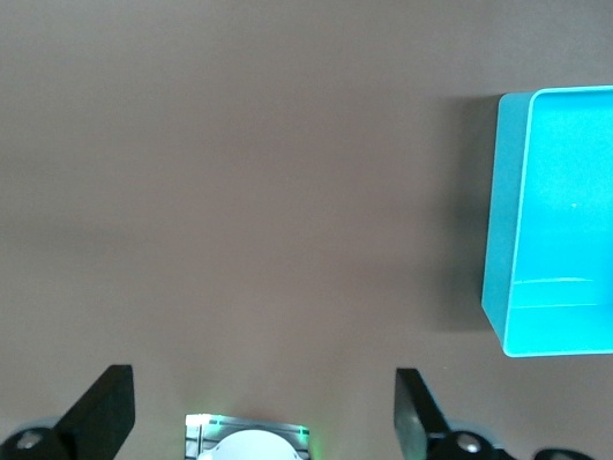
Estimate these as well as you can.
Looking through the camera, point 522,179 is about 19.1 inches away.
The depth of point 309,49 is 21.0 inches.
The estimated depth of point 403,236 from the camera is 24.2 inches.
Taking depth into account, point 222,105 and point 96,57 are 6.4 inches apart.
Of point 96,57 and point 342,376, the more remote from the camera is point 342,376.
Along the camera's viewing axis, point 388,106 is 21.9 inches out.
